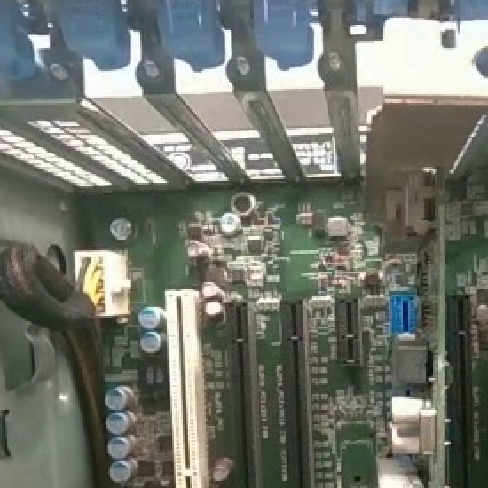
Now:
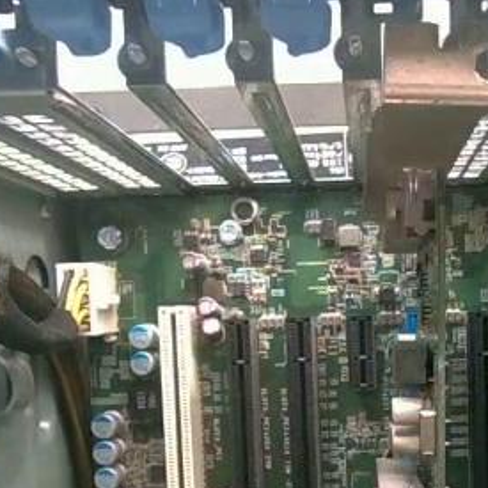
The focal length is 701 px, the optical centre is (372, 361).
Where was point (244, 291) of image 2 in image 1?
[242, 277]
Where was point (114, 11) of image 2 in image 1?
[133, 33]
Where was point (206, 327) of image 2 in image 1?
[209, 309]
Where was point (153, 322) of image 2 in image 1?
[161, 305]
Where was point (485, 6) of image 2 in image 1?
[444, 27]
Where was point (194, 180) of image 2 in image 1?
[197, 176]
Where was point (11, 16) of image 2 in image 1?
[47, 37]
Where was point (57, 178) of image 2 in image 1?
[76, 175]
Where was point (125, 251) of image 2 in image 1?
[134, 241]
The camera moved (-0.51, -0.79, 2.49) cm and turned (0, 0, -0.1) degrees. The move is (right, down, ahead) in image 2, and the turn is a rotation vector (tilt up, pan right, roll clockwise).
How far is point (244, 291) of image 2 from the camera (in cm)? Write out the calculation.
Match in image 1: (242, 277)
Lens distortion: small
Without the rotation = (242, 277) rotated by (0, 0, 0.1) degrees = (242, 277)
Parallax in y = 277 − 291 = -14 px
Pixels from centre = 277 − 361 = -84 px
Depth = (focal length × move down − pixels from centre × move ahead) ÷ parallax = (701 × (-0.79) − (-84) × 2.49) ÷ (-14) = (-553.79 − (-209.16)) ÷ (-14) = -344.63 ÷ (-14) = 24.6 cm
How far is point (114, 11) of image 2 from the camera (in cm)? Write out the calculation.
Match in image 1: (133, 33)
Lens distortion: small
Without the rotation = (133, 33) rotated by (0, 0, 0.1) degrees = (134, 33)
Parallax in y = 33 − 11 = 22 px
Pixels from centre = 33 − 361 = -328 px
Depth = (focal length × move down − pixels from centre × move ahead) ÷ parallax = (701 × (-0.79) − (-328) × 2.49) ÷ 22 = (-553.79 − (-816.72)) ÷ 22 = 262.93 ÷ 22 = 12.0 cm
